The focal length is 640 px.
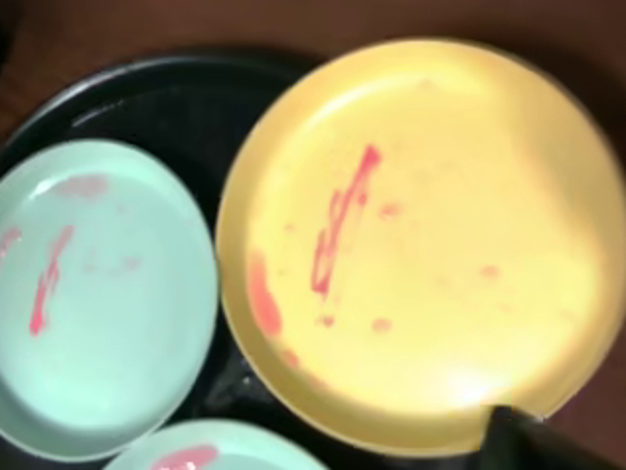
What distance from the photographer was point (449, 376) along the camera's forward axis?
0.298 meters

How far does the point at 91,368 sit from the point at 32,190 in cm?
11.9

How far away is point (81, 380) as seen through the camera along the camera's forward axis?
363 millimetres

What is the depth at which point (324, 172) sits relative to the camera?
0.328m

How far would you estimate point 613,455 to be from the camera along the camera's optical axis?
30.2 cm

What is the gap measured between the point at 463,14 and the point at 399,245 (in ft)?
0.428

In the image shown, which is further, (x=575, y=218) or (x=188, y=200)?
(x=188, y=200)

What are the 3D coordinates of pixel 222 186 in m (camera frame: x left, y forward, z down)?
(0.052, 0.362, -0.027)

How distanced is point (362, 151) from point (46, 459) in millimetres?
256

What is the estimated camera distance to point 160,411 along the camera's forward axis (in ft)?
1.117

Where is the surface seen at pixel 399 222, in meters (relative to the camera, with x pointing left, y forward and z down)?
(-0.039, 0.313, -0.006)

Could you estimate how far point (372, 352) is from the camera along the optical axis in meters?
0.315

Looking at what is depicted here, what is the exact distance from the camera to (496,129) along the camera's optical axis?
0.967 ft

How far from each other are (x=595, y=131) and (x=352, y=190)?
10.6cm

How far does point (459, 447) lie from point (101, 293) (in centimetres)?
21.1

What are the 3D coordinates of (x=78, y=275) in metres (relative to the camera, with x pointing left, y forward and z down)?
(0.144, 0.375, 0.025)

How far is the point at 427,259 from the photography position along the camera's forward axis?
1.009 feet

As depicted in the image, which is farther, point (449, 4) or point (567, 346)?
point (449, 4)

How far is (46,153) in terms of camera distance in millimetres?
374

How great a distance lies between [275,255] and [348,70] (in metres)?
0.099
